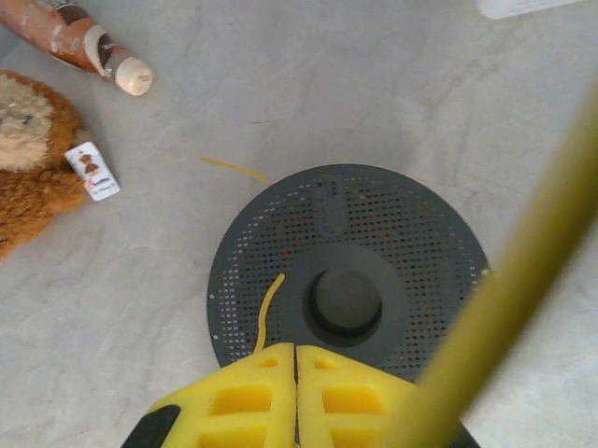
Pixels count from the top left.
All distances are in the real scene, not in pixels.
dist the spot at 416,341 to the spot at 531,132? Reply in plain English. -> Between the spot at 416,341 and the spot at 531,132, the distance is 0.195 metres.
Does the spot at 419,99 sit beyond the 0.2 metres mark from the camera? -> Yes
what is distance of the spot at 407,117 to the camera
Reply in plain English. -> In this image, the depth of the spot at 407,117 is roughly 0.313 metres.
